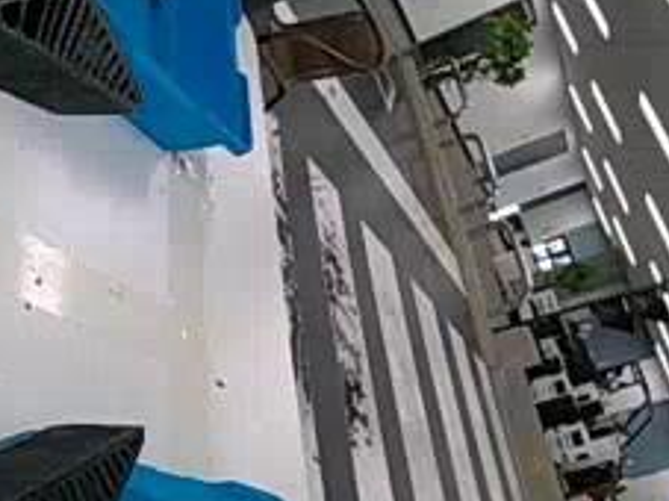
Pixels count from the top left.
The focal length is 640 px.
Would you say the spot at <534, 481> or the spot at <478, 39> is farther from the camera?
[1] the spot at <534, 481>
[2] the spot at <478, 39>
[2]
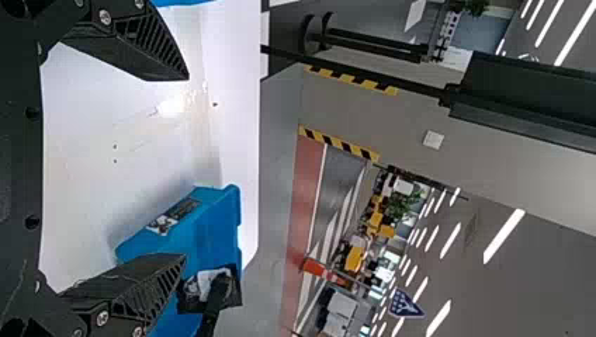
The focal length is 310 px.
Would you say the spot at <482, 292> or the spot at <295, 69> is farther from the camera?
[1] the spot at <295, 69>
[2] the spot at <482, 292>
[2]
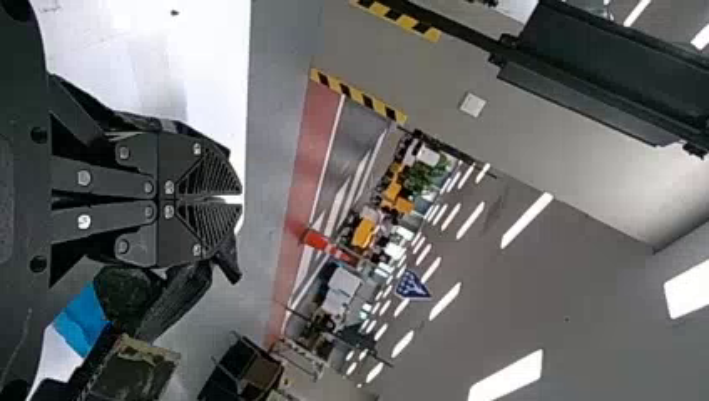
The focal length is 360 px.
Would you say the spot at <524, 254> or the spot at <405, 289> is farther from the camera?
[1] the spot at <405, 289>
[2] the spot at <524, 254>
[1]
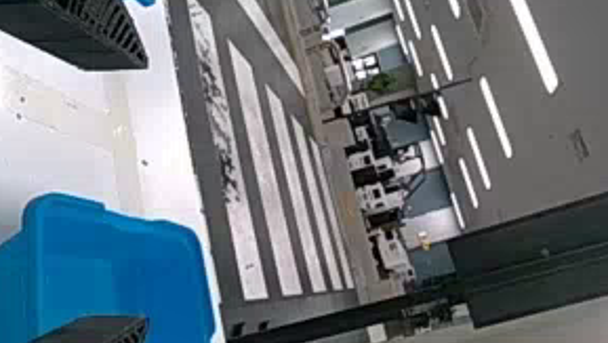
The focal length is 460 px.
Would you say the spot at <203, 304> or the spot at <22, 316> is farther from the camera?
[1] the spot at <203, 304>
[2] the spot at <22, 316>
[1]
